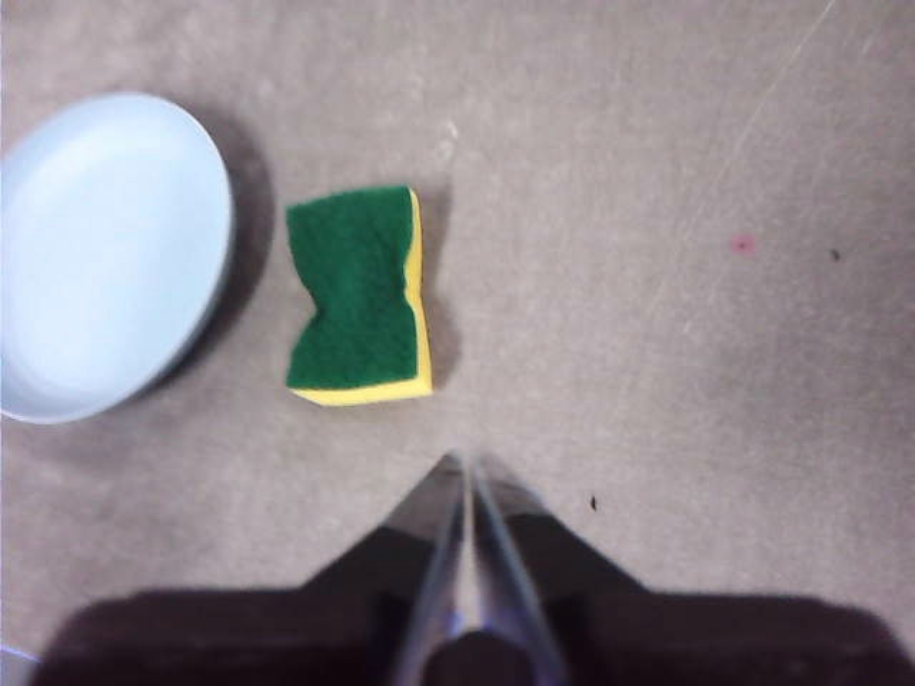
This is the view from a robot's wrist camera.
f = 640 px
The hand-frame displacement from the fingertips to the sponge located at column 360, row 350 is 0.049 m left, 0.038 m down and 0.156 m forward.
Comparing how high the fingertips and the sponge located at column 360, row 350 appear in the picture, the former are lower.
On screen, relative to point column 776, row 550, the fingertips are higher.
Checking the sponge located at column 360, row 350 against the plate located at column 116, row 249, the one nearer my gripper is the sponge.
